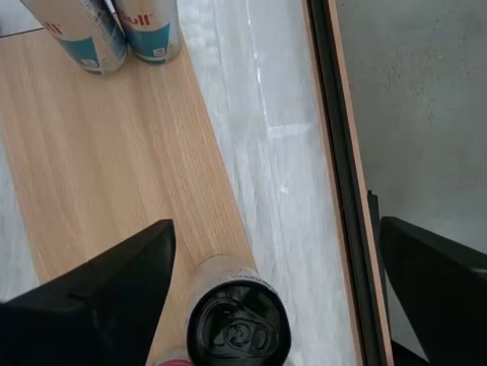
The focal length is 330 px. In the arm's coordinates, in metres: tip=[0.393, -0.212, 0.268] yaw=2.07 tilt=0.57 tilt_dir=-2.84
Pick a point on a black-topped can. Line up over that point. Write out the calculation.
Black-topped can: pixel (238, 333)
Going straight down, the gripper lands at: (226, 246)
Gap right in the image: about -0.005 m, after correcting for the viewing angle (in raw pixels, the point is right of the landing spot)
Gap up in the image: about -0.044 m
Image right, in the arm's axes = (cos(yaw), sin(yaw)) = (cos(2.07), sin(2.07)) = (-0.479, 0.878)
Image up, in the arm's axes = (-sin(yaw), cos(yaw)) = (-0.878, -0.479)
Move = gap right * image right + gap up * image up = -0.005 * (-0.479, 0.878) + (-0.044) * (-0.878, -0.479) = (0.041, 0.017) m
New position = tip + move = (0.393, -0.212) + (0.041, 0.017) = (0.434, -0.195) m
Length of the move = sqrt(0.041^2 + 0.017^2) = 0.044 m
Lined up before the move (within 0.02 m)? 0.044 >= 0.02, so no
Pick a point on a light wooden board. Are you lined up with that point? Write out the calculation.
Light wooden board: pixel (115, 158)
Going straight down, the gripper lands at: (226, 246)
Gap right in the image: about -0.110 m
Gap up in the image: about 0.084 m
Image right, in the arm's axes = (cos(yaw), sin(yaw)) = (cos(2.07), sin(2.07)) = (-0.479, 0.878)
Image up, in the arm's axes = (-sin(yaw), cos(yaw)) = (-0.878, -0.479)
Move = gap right * image right + gap up * image up = -0.110 * (-0.479, 0.878) + 0.084 * (-0.878, -0.479) = (-0.021, -0.137) m
New position = tip + move = (0.393, -0.212) + (-0.021, -0.137) = (0.372, -0.349) m
Length of the move = sqrt((-0.021)^2 + (-0.137)^2) = 0.139 m
Lined up (within 0.02 m)? 0.139 >= 0.02, so no
